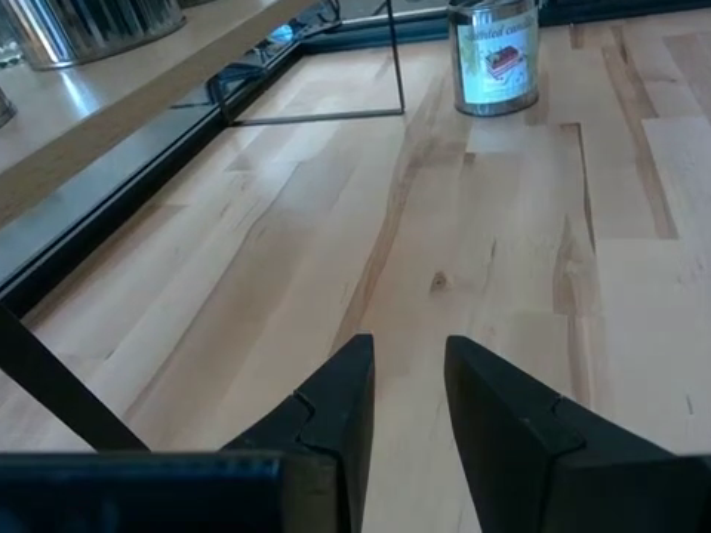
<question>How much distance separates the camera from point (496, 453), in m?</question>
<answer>0.075 m</answer>
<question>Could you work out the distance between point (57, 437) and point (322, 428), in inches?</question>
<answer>8.1 in</answer>
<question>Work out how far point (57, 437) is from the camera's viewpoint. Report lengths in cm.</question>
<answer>21.6 cm</answer>
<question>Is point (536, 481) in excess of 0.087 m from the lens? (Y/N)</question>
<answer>N</answer>
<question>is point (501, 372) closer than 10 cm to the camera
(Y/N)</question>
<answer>Y</answer>
